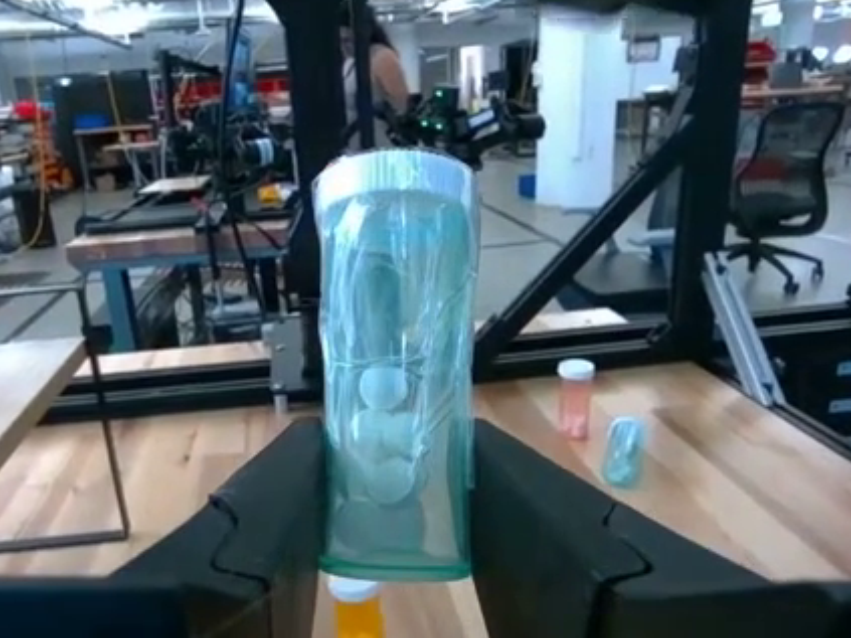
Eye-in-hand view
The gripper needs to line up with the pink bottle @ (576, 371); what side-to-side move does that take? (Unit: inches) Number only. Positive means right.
+6.9
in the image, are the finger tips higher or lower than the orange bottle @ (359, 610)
Higher.
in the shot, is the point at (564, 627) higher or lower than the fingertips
Lower.
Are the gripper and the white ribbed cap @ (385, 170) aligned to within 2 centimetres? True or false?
False.
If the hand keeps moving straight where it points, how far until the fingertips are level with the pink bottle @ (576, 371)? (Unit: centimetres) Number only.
38.6
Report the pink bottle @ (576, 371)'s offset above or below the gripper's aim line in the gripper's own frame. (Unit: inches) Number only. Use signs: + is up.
-5.8
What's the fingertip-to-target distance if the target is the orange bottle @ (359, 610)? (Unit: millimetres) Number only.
228
